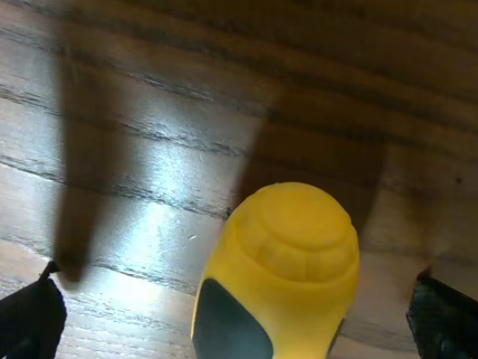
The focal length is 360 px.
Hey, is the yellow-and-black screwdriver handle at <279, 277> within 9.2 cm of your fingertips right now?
Yes
